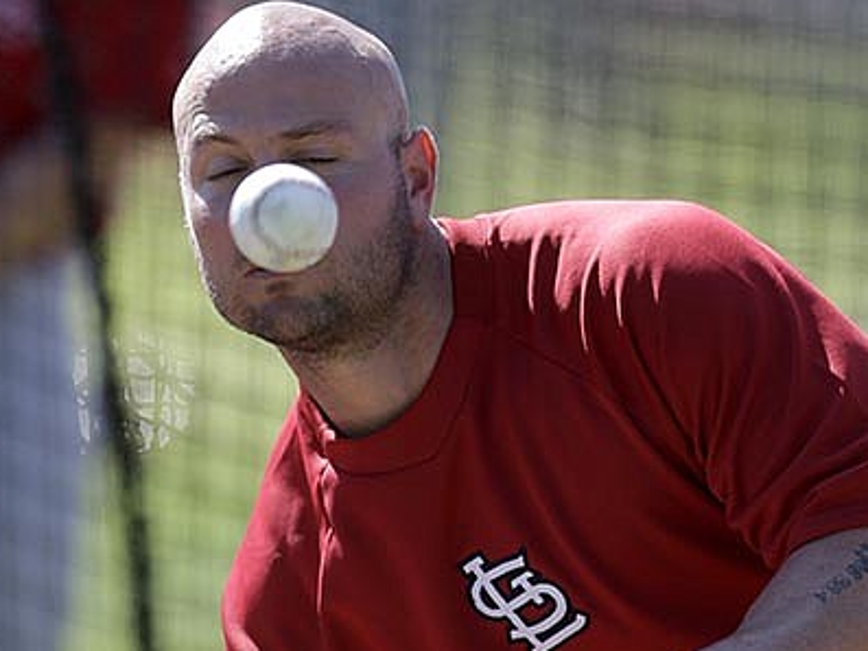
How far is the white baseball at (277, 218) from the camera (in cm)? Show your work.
Edges: (228, 218), (338, 218)
Real size ≈ 8.0 cm
Apparent size = 338 − 228 = 110 px
Focal length ≈ 20290 px
Depth = focal length × real size / apparent size = 20290 × 8.0 / 110 = 1475.6 cm
